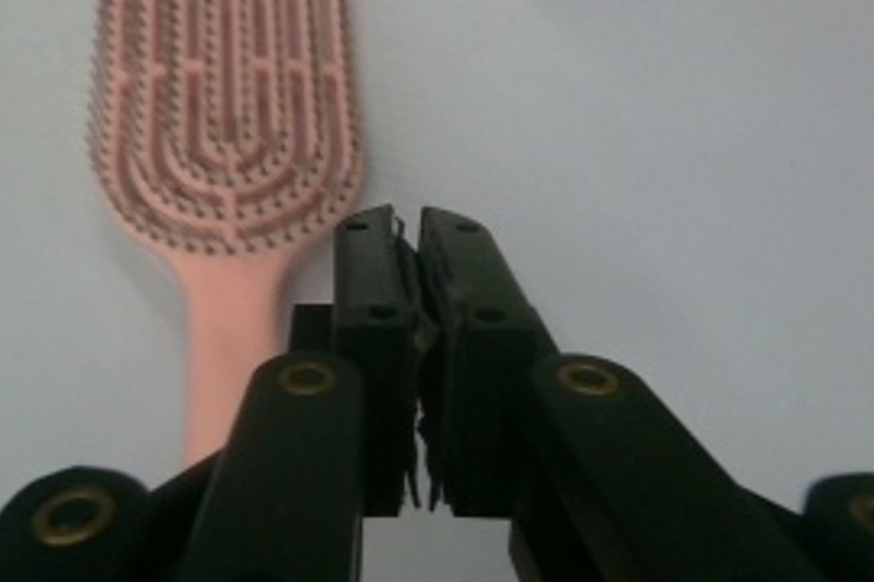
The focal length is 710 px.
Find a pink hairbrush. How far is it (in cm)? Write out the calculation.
Location: (224, 130)
Edge pixels: (95, 162), (358, 131)
Apparent size = √((358 - 95)² + (162 - 131)²) = 265 px
Real size ≈ 7.4 cm
Distance from the camera = focal length · real size / apparent size = 710 · 7.4 / 265 = 19.8 cm
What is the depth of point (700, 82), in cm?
21.6
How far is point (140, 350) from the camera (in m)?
0.177
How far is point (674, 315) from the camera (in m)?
0.190
